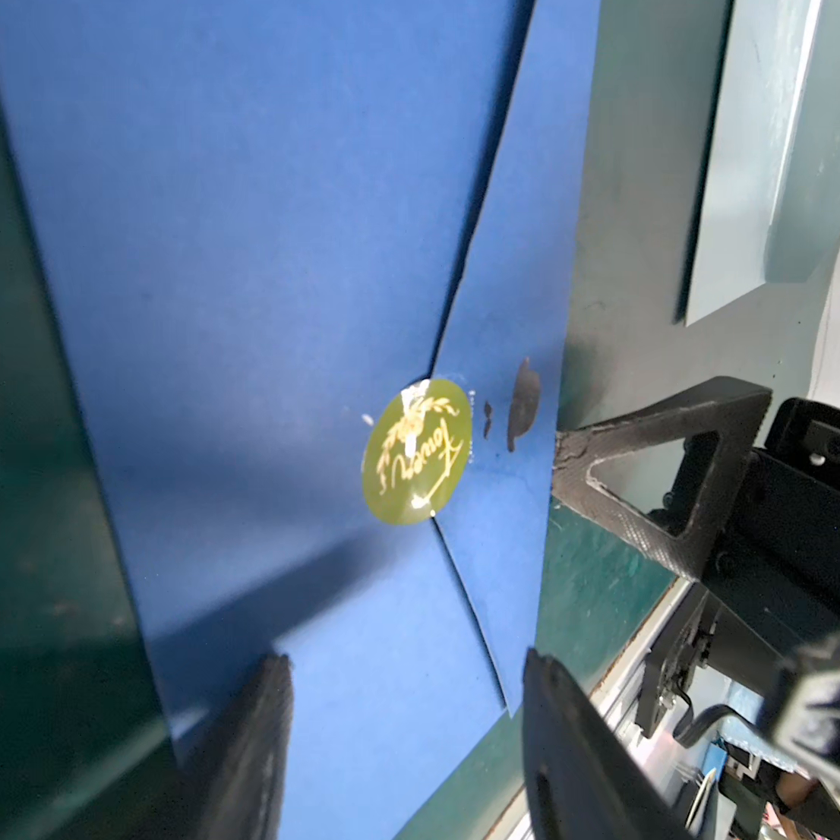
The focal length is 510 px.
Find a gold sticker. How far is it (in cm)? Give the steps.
Location: (415, 456)
Endpoints: (392, 523), (444, 380)
Size in the image = sqrt((444 - 392)**2 + (523 - 380)**2) = 152 px
True size ~ 3.1 cm
Distance = focal length * true size / size in the image = 510 * 3.1 / 152 = 10.4 cm
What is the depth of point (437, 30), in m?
0.086
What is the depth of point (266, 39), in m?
0.067
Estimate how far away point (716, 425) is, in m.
0.153
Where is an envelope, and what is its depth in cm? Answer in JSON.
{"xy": [299, 137], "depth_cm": 7.3}
